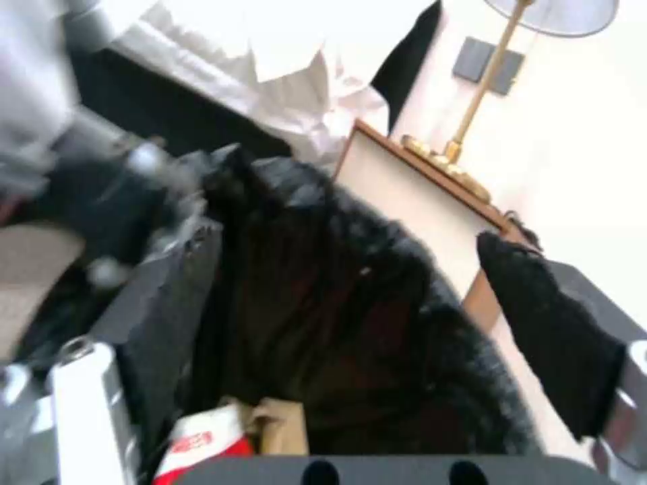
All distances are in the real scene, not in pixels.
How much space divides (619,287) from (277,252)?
84.1 cm

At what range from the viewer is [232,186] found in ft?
0.68

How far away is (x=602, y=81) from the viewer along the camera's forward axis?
2.552ft

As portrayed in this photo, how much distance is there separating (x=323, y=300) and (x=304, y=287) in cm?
1.9

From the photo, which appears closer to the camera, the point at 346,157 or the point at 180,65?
the point at 180,65

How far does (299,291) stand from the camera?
0.27 m

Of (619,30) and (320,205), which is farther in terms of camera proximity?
(619,30)

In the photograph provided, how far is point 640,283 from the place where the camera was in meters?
0.70

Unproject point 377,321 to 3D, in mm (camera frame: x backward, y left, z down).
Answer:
(-278, -46, 49)

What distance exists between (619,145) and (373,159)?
57.0 cm

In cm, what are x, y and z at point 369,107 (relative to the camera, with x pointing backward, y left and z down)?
(-95.9, -13.6, -30.2)

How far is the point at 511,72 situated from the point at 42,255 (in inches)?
45.41

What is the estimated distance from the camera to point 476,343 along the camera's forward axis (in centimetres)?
23.6

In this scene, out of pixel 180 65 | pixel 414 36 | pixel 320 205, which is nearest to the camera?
pixel 320 205

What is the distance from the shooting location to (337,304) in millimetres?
277

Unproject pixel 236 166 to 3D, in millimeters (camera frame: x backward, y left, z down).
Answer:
(-202, 53, -36)

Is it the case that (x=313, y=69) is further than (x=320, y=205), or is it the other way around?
(x=313, y=69)

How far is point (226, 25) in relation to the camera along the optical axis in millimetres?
537

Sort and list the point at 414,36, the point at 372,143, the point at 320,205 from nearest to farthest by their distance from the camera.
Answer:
the point at 320,205 < the point at 372,143 < the point at 414,36

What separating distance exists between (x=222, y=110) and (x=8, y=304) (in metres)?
0.41

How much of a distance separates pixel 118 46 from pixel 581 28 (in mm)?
903

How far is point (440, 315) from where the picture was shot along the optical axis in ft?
0.82

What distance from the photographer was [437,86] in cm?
102.2
